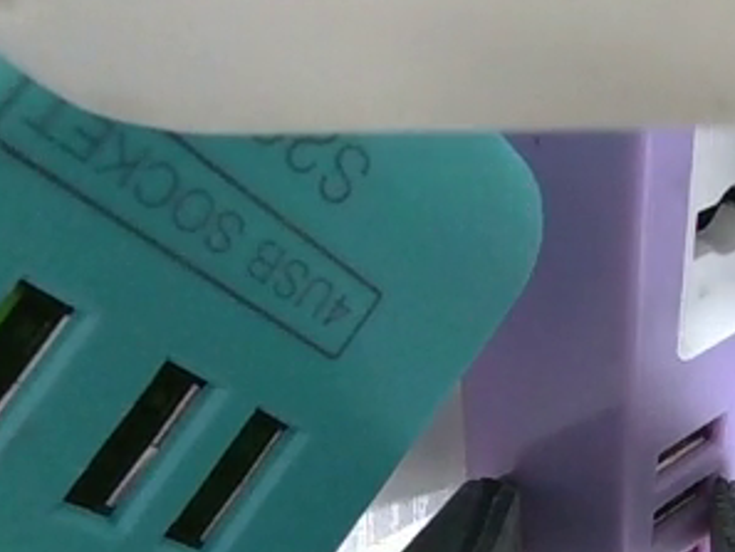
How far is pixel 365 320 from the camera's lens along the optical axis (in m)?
0.089

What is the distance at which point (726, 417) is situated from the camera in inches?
4.97

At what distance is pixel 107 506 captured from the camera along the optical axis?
84mm

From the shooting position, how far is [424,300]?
0.091 metres

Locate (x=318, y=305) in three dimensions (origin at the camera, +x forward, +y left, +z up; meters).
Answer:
(0.086, 0.004, -0.002)

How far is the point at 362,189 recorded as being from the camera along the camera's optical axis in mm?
84

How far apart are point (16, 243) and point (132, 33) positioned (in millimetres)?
22

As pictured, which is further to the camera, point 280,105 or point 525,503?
point 525,503

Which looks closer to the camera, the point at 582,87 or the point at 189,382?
the point at 582,87

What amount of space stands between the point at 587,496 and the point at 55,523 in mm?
67

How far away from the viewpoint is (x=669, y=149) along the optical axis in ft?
0.325

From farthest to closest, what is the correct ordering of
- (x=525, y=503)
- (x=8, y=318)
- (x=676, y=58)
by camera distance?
(x=525, y=503), (x=8, y=318), (x=676, y=58)

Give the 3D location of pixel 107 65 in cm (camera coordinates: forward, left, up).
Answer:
(5.9, 1.3, 1.0)

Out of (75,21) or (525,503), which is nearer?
(75,21)

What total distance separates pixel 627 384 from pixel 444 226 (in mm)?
37

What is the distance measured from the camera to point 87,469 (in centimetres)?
8.2

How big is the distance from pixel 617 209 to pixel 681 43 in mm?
62

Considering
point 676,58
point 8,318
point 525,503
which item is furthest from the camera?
point 525,503

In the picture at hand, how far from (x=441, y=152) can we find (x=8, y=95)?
0.104 feet

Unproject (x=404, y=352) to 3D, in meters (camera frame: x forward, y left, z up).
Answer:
(0.092, -0.003, -0.006)

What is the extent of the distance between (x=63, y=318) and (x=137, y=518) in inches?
0.67

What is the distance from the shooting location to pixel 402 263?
0.290 ft

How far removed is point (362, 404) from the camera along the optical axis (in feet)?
0.302
